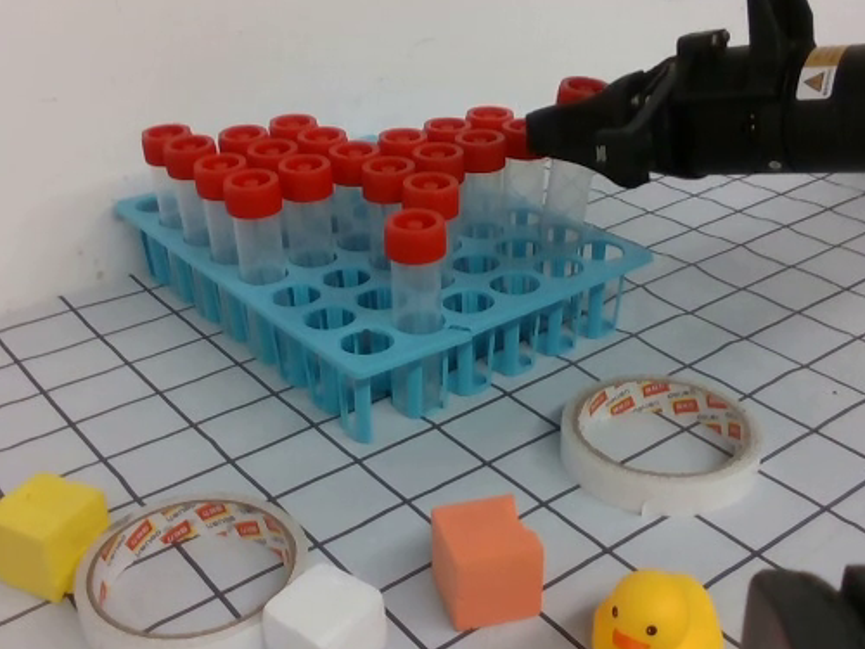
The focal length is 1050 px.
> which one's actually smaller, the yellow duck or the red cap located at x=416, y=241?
red cap
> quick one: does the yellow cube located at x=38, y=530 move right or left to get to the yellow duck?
right
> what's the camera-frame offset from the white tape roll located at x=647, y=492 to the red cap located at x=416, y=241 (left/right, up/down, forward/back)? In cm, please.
left 10.5, up 11.5, forward 1.4
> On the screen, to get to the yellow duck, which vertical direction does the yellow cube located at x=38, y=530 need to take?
down
